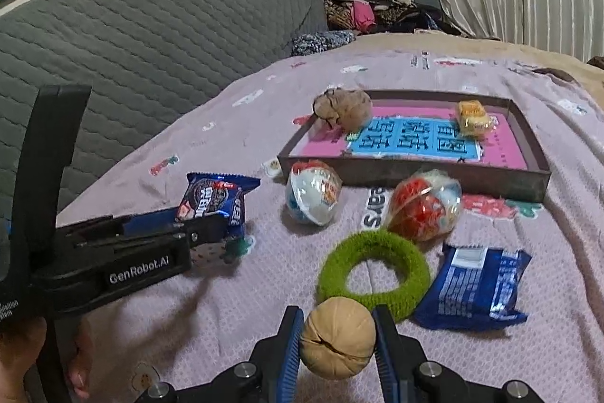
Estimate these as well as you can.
How far off is the red wrapped ball at (425,204) from whoever took this picture?
[A] 14 centimetres
[B] 20 centimetres
Answer: B
how far between the grey quilted headboard at (128,49) and the blue wrapped ball at (313,192)
[A] 109 centimetres
[B] 164 centimetres
[C] 73 centimetres
[D] 49 centimetres
Answer: C
Estimate the camera's range to the tan walnut.
[A] 18 centimetres
[B] 34 centimetres
[C] 10 centimetres
Answer: C
Could you tell me whether the blue wrapped ball at (313,192) would fit into a gap 8 centimetres wide?
[A] No
[B] Yes
Answer: B
